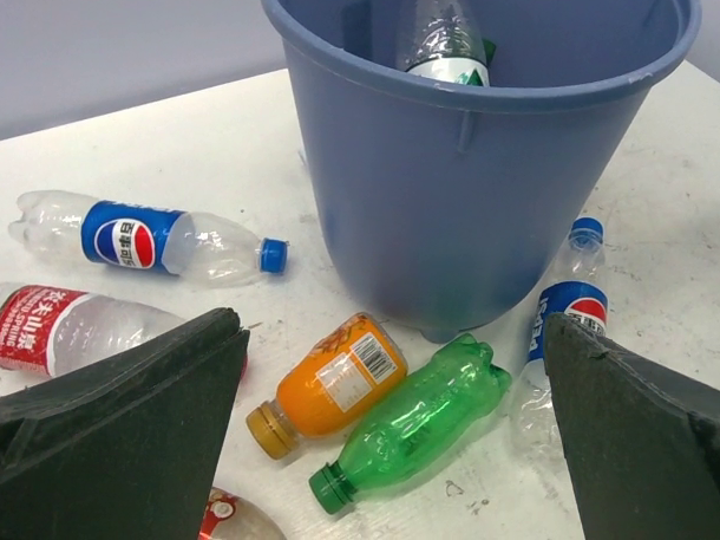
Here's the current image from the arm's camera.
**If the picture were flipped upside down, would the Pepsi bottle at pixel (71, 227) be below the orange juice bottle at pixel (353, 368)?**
yes

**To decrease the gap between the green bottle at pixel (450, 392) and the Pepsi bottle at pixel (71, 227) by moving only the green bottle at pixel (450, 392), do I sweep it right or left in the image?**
left

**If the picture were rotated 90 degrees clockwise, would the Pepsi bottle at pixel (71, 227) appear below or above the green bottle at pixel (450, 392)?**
above

